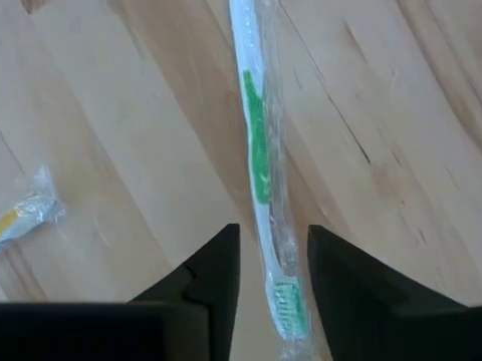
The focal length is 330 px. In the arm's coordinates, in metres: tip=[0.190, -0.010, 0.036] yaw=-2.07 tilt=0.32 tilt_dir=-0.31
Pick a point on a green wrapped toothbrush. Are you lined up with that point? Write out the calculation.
Green wrapped toothbrush: pixel (262, 191)
Going straight down, the gripper lands at: (271, 215)
Error right in the image ≈ -0.004 m
Error up in the image ≈ 0.012 m
Image right, in the arm's axes = (cos(yaw), sin(yaw)) = (cos(-2.07), sin(-2.07)) = (-0.479, -0.878)
Image up, in the arm's axes = (-sin(yaw), cos(yaw)) = (0.878, -0.479)
Move = error right × image right + error up × image up = -0.004 × (-0.479, -0.878) + 0.012 × (0.878, -0.479) = (0.012, -0.002) m
Goal = tip + move = (0.190, -0.010) + (0.012, -0.002) = (0.202, -0.012) m
Length of the move = √(0.012² + (-0.002)²) = 0.012 m
Lined up (within 0.02 m)? 0.012 < 0.02, so yes
